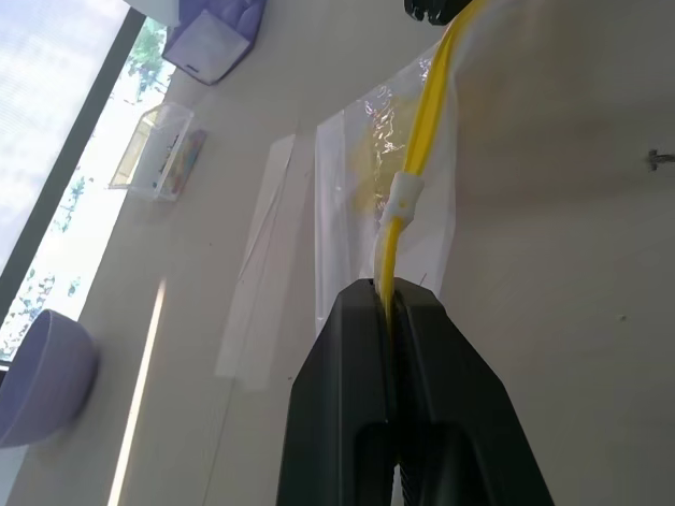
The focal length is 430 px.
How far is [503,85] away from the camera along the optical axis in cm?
17.4

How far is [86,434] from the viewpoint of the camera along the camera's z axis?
397 mm

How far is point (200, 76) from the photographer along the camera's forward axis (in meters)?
0.519

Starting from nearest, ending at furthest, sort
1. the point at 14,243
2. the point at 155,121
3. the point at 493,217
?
the point at 493,217 → the point at 155,121 → the point at 14,243

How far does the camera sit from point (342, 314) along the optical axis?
76 mm

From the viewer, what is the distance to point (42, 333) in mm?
475

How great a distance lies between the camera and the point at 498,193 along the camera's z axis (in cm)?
15.6

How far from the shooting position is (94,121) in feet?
2.580

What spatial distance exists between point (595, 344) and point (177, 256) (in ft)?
1.167

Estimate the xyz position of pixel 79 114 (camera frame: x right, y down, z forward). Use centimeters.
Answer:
(-47.5, -25.5, 77.0)

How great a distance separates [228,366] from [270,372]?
4.6 cm

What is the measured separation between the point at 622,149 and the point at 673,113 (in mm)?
15

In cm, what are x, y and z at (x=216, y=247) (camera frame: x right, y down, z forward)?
(-9.6, -0.4, 33.5)

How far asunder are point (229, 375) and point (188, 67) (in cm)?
40.7

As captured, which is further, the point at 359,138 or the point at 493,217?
the point at 359,138

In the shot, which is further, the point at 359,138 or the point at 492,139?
the point at 359,138

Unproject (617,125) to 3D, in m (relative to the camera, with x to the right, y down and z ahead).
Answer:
(0.090, -0.041, 0.134)

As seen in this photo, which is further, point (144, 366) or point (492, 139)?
point (144, 366)

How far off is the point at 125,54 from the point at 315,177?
77.0 cm

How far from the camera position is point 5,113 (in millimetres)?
707

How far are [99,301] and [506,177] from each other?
1.741ft

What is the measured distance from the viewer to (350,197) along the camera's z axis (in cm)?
22.1

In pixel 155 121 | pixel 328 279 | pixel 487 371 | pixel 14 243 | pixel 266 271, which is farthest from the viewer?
pixel 14 243
